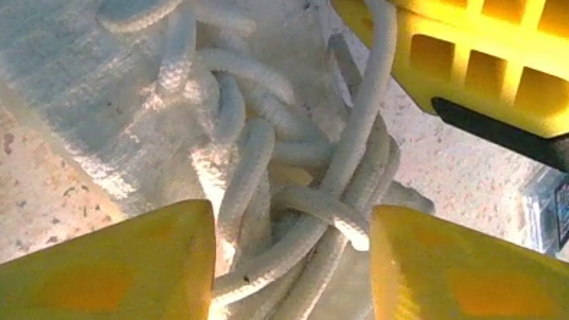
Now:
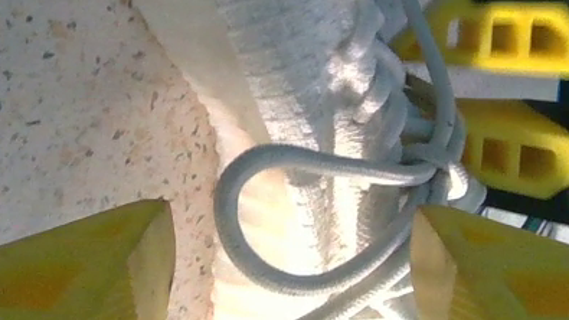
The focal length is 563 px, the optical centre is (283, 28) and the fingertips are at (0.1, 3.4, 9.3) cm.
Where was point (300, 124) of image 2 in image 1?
[117, 183]
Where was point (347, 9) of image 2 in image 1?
[147, 36]
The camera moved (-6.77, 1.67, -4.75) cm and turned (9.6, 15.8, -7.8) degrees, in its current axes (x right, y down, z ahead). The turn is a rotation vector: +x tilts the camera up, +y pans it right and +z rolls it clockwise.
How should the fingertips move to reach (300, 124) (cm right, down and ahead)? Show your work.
Match in image 1: (117, 183)
Lens distortion: small
With the camera's turn undone = (117, 183) rotated by (-9.6, -15.8, 7.8) degrees = (-123, 280)
Disparity in x = -123 - 300 = -423 px
Pixels from centre = -123 - 283 = -406 px
Depth = (focal length * move right - pixels from centre * move ahead) / disparity = (563 * (-6.77) - (-406) * (-4.75)) / (-423) = (-3811.51 - 1928.5) / (-423) = -5740.01 / (-423) = 13.6 cm
Right of the camera = (x - centre x) * depth / focal length = (300 - 283) * 13.6 / 563 = 0.4 cm
Down from the camera = (y - centre y) * depth / focal length = (124 - 28) * 13.6 / 563 = 2.3 cm
Offset = (right, down, depth) - fingertips = (0.4, 2.3, 13.6) - (0.1, 3.4, 9.3) = (0.3, -1.1, 4.3) cm
Would closing now pinch that exact spot? no
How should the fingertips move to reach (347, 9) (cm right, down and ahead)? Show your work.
Match in image 1: (147, 36)
Lens distortion: small
With the camera's turn undone = (147, 36) rotated by (-9.6, -15.8, 7.8) degrees = (-44, 106)
Disparity in x = -44 - 347 = -391 px
Pixels from centre = -44 - 283 = -327 px
Depth = (focal length * move right - pixels from centre * move ahead) / disparity = (563 * (-6.77) - (-327) * (-4.75)) / (-391) = (-3811.51 - 1553.25) / (-391) = -5364.76 / (-391) = 13.7 cm
Right of the camera = (x - centre x) * depth / focal length = (347 - 283) * 13.7 / 563 = 1.6 cm
Down from the camera = (y - centre y) * depth / focal length = (9 - 28) * 13.7 / 563 = -0.5 cm
Offset = (right, down, depth) - fingertips = (1.6, -0.5, 13.7) - (0.1, 3.4, 9.3) = (1.5, -3.9, 4.4) cm
Would closing now pinch that exact spot? no
